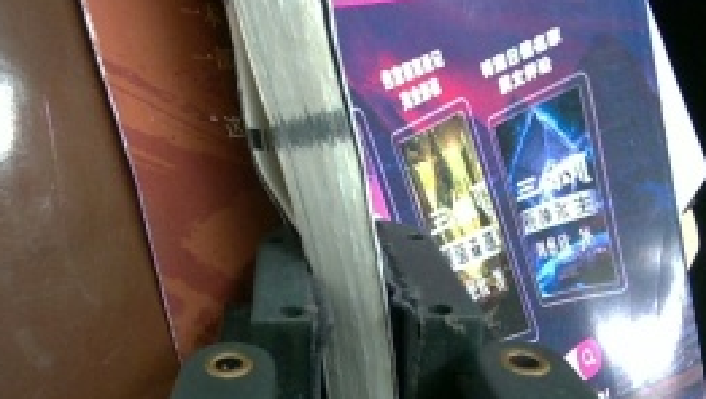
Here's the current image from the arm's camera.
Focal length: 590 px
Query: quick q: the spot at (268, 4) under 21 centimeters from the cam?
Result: Yes
